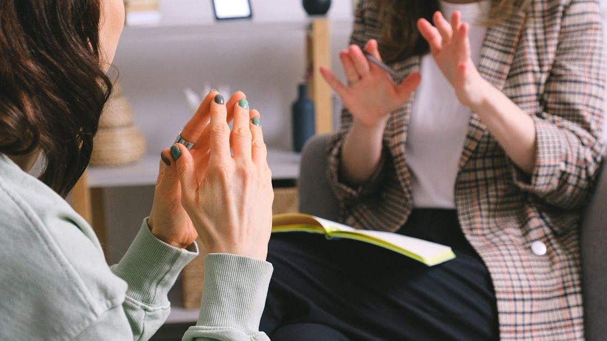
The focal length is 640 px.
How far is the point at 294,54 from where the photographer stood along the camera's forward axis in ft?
7.57

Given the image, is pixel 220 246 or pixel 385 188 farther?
pixel 385 188

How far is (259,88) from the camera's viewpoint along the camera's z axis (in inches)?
91.3

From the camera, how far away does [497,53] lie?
1.27m

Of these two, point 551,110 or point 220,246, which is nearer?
point 220,246

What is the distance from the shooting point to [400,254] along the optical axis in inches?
43.1

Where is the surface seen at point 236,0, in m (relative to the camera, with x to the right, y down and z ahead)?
(-0.22, -0.56, 2.10)

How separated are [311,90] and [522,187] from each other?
114 cm

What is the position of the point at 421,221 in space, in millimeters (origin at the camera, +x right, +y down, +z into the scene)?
(230, 99, 1260)

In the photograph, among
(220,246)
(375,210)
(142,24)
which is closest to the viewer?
(220,246)

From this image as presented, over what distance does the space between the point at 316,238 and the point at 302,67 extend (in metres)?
1.26

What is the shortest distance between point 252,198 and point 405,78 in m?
0.70

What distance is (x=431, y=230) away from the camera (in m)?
1.24

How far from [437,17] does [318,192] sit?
1.58 feet

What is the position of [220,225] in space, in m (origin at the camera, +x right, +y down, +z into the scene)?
(-0.08, 0.06, 0.66)

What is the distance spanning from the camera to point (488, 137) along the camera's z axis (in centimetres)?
122

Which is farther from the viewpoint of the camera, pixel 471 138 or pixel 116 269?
pixel 471 138

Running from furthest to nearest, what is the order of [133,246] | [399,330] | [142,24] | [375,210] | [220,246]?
1. [142,24]
2. [375,210]
3. [399,330]
4. [133,246]
5. [220,246]

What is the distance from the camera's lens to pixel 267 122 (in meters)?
2.33

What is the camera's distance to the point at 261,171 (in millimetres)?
700

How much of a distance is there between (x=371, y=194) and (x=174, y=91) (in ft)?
3.79

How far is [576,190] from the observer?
116cm

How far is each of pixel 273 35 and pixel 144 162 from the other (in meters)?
0.64
